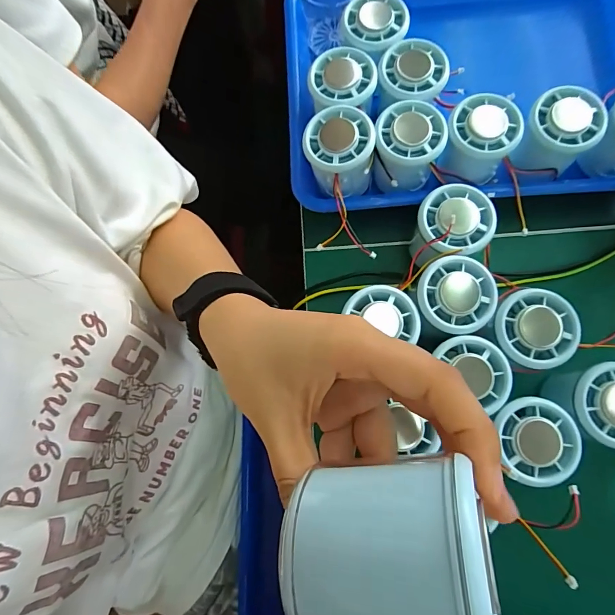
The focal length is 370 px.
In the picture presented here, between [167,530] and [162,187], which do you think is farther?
[167,530]

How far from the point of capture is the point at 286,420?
153mm

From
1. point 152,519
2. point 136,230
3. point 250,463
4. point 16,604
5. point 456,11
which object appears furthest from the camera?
point 250,463

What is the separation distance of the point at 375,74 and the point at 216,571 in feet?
1.644

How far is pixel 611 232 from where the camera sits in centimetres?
31.9

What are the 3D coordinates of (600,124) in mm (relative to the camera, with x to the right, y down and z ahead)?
(224, -138, 279)

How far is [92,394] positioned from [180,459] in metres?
0.142

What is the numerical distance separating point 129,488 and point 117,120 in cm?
29.7

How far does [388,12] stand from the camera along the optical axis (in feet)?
1.053

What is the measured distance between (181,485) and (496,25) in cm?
57.1

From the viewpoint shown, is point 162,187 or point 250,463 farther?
point 250,463

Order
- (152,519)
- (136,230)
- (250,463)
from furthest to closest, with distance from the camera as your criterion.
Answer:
(250,463) → (152,519) → (136,230)

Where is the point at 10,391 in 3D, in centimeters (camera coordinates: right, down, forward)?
(-15.4, 4.5, 19.6)

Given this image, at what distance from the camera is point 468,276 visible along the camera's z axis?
26.1cm

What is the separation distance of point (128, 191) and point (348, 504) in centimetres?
26.5

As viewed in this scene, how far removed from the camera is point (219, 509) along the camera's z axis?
1.319 ft

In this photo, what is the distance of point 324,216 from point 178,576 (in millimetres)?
403

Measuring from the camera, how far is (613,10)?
374 millimetres

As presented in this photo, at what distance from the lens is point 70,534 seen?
0.225 metres

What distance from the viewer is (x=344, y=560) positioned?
0.343 ft

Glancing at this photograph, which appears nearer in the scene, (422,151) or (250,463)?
(422,151)

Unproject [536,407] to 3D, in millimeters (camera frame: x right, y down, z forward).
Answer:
(156, 69, 238)

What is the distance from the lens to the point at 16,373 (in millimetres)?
199
